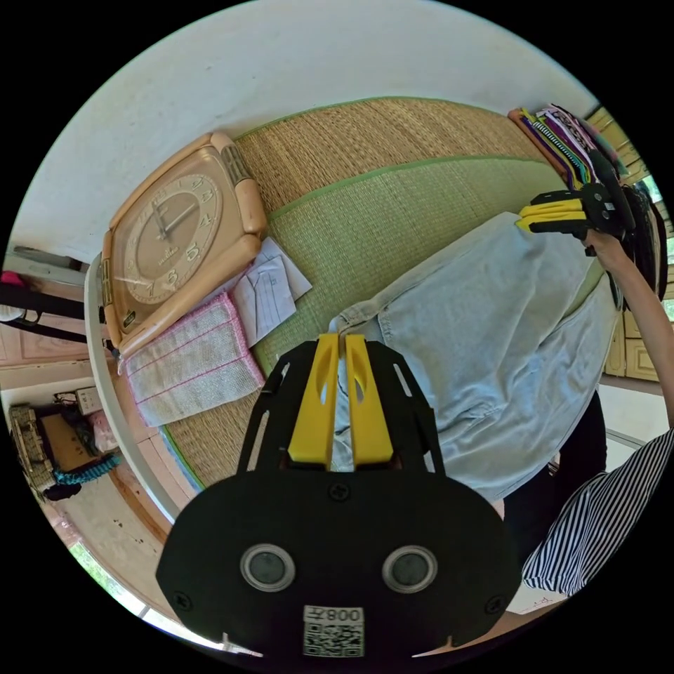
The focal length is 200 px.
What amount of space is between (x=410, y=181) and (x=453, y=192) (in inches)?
3.21

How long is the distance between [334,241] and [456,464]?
37.8 cm

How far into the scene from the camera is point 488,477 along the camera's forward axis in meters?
0.240

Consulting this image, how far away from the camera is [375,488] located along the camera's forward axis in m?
0.047

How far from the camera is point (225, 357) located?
23.8 cm

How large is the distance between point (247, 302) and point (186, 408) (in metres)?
0.192

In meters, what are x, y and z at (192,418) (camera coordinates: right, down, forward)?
(-0.246, 0.124, 0.257)

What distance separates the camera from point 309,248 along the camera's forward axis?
25.2 cm

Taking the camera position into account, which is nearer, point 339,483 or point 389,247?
point 339,483

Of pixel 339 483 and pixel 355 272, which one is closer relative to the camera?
pixel 339 483

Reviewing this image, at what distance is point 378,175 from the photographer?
0.815 ft

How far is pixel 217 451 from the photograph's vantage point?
26.0 centimetres

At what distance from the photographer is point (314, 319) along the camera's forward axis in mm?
255

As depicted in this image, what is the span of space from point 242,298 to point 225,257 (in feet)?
0.219

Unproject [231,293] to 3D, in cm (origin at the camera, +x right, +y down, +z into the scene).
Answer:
(-15.5, -6.8, 24.9)

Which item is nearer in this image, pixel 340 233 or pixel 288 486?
pixel 288 486

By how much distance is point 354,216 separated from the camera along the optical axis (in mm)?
251

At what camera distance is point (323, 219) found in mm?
251

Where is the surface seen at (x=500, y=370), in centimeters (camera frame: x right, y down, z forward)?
(22.6, 3.9, 22.7)

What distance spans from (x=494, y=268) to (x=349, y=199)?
25.6cm

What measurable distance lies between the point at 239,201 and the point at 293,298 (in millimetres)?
148
